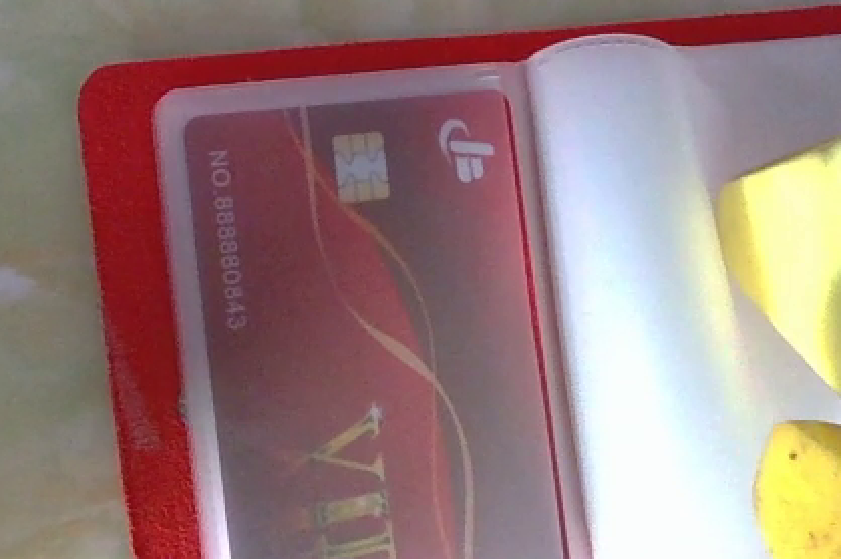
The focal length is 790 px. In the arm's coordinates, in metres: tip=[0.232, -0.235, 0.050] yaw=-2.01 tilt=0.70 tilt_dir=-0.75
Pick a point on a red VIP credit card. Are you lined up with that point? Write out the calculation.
Red VIP credit card: at (355, 370)
Spot straight below the gripper: (318, 384)
Gap right in the image ≈ 0.005 m
Gap up in the image ≈ 0.003 m
Image right, in the arm's axes = (cos(yaw), sin(yaw)) = (cos(-2.01), sin(-2.01)) = (-0.425, -0.905)
Image up, in the arm's axes = (-sin(yaw), cos(yaw)) = (0.905, -0.425)
Move = gap right × image right + gap up × image up = 0.005 × (-0.425, -0.905) + 0.003 × (0.905, -0.425) = (0.001, -0.006) m
New position = tip + move = (0.232, -0.235) + (0.001, -0.006) = (0.233, -0.241) m
Length of the move = √(0.001² + (-0.006)²) = 0.006 m
Lined up (within 0.02 m)? 0.006 < 0.02, so yes
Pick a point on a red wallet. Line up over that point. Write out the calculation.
Red wallet: at (121, 348)
Spot straight below the gripper: (318, 384)
Gap right in the image ≈ -0.030 m
Gap up in the image ≈ 0.005 m
Image right, in the arm's axes = (cos(yaw), sin(yaw)) = (cos(-2.01), sin(-2.01)) = (-0.425, -0.905)
Image up, in the arm's axes = (-sin(yaw), cos(yaw)) = (0.905, -0.425)
Move = gap right × image right + gap up × image up = -0.030 × (-0.425, -0.905) + 0.005 × (0.905, -0.425) = (0.017, 0.025) m
New position = tip + move = (0.232, -0.235) + (0.017, 0.025) = (0.249, -0.210) m
Length of the move = √(0.017² + 0.025²) = 0.030 m
Lined up already (within 0.02 m)? 0.030 ≥ 0.02, so no
